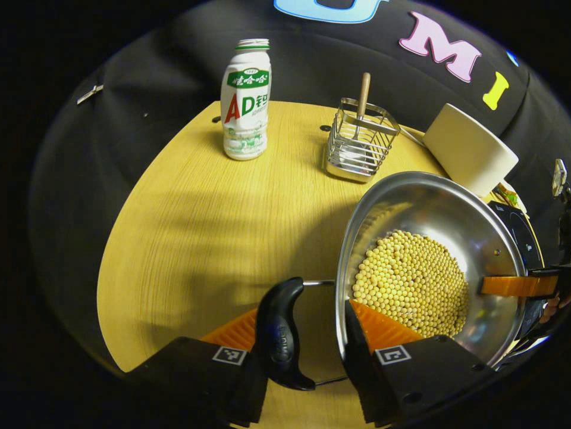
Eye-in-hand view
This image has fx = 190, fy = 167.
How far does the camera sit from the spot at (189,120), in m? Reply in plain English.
The camera is separated from the spot at (189,120) by 0.476m.
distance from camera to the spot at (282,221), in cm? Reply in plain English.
The z-distance from the camera to the spot at (282,221) is 20.2cm.
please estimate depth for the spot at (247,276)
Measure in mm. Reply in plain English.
The distance from the camera to the spot at (247,276) is 161mm.
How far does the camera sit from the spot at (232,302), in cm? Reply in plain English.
The spot at (232,302) is at a depth of 14.6cm.
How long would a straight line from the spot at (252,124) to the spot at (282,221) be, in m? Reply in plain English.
The 3D distance between the spot at (252,124) and the spot at (282,221) comes to 0.145m.
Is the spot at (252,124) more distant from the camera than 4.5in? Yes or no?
yes
